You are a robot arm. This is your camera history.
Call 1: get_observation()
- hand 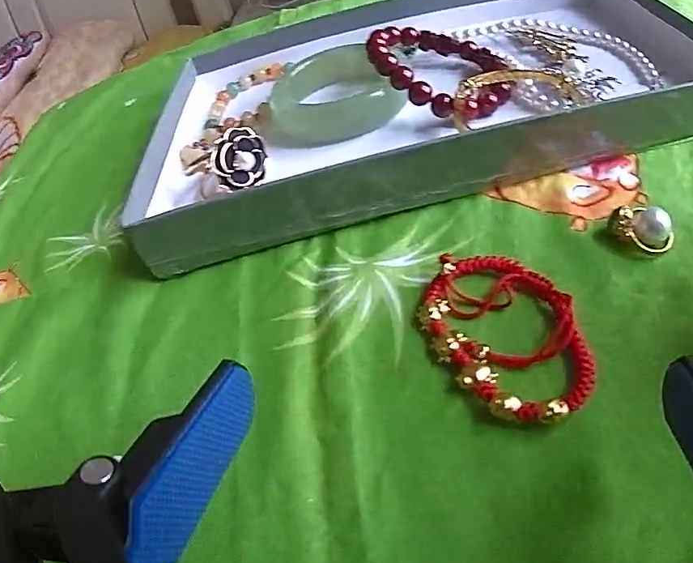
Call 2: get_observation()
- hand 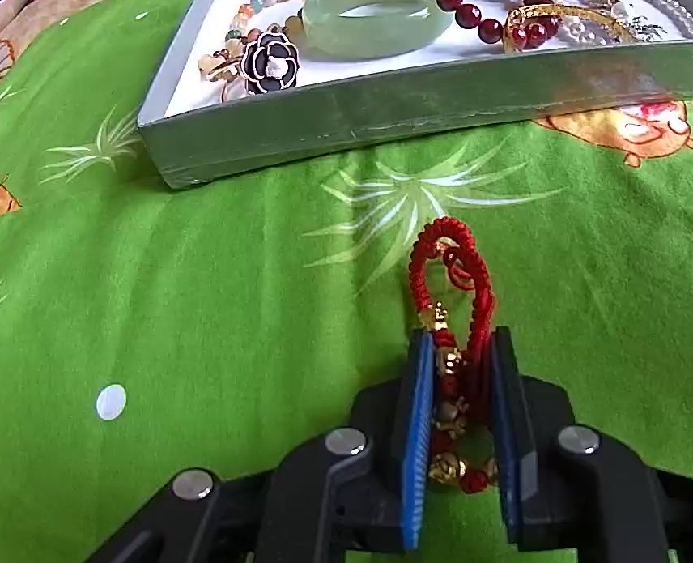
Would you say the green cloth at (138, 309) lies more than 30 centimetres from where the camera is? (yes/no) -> No
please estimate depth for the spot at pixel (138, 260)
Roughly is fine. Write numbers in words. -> Seventeen centimetres
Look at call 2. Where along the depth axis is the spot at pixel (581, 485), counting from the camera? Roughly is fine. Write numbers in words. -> Seven centimetres
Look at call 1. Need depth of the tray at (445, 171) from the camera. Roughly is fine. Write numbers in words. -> Eighteen centimetres
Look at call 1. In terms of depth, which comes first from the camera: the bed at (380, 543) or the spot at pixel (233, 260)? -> The bed at (380, 543)
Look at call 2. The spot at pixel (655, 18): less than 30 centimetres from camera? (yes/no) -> Yes
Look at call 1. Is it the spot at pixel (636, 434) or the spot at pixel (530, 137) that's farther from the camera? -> The spot at pixel (530, 137)
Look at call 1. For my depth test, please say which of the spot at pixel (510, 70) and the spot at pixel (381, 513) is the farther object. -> The spot at pixel (510, 70)
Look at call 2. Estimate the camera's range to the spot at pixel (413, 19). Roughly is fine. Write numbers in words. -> Twenty centimetres
